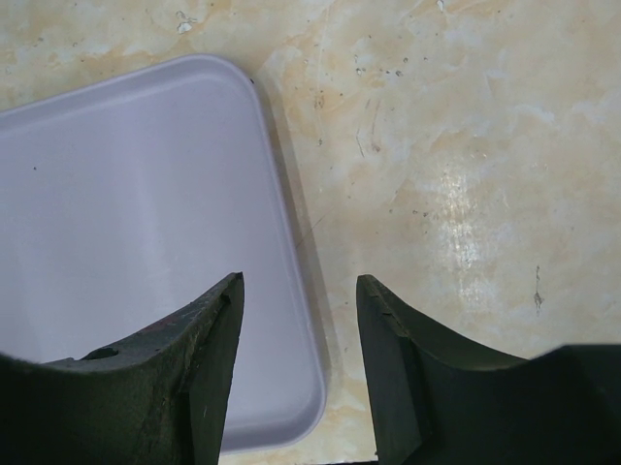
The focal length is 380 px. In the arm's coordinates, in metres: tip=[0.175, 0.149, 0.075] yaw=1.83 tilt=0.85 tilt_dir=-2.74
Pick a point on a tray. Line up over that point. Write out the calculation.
Tray: pixel (141, 194)
Where the gripper would land: (321, 268)
Error right in the picture: about -0.105 m
Error up in the picture: about 0.041 m
Picture right, in the arm's axes = (cos(yaw), sin(yaw)) = (cos(1.83), sin(1.83)) = (-0.256, 0.967)
Picture up, in the arm's axes = (-sin(yaw), cos(yaw)) = (-0.967, -0.256)
Move = error right * picture right + error up * picture up = -0.105 * (-0.256, 0.967) + 0.041 * (-0.967, -0.256) = (-0.013, -0.112) m
New position = tip + move = (0.175, 0.149) + (-0.013, -0.112) = (0.162, 0.037) m
Length of the move = sqrt((-0.013)^2 + (-0.112)^2) = 0.113 m
Lined up before the move (within 0.02 m)? 0.113 >= 0.02, so no
